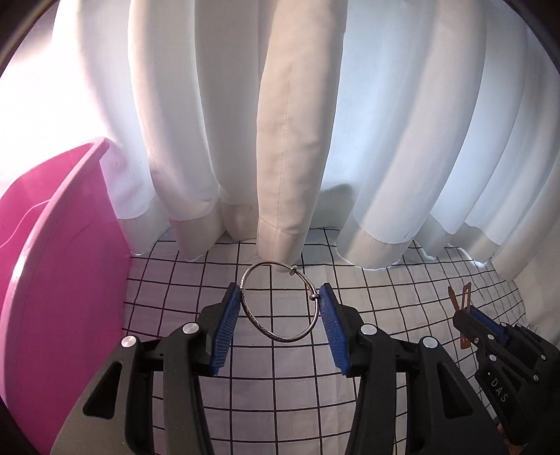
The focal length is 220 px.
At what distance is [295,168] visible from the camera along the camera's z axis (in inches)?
8.12

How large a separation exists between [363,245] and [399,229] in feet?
0.195

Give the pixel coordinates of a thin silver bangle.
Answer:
(279,303)

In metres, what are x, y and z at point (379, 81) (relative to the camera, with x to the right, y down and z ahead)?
(0.119, -0.182, 0.189)

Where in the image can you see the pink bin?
[63, 280]

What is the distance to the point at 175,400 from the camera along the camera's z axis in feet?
0.140

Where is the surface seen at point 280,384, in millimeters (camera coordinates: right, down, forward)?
(1, 161, 189)

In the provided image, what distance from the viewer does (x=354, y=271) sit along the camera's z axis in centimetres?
31.1

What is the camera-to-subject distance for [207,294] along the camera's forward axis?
26.1 centimetres

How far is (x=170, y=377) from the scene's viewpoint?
0.051 meters

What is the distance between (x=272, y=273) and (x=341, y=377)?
6.59 inches

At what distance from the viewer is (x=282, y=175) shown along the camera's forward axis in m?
0.215

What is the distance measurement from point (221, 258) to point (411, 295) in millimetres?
299

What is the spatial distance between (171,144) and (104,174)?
0.346ft

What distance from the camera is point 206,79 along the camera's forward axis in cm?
17.6

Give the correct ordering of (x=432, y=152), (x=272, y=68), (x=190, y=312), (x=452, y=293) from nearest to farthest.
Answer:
(x=272, y=68) < (x=432, y=152) < (x=190, y=312) < (x=452, y=293)

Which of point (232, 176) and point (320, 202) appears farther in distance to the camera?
point (320, 202)

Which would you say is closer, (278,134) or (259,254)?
(278,134)

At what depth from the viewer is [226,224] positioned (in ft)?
1.052
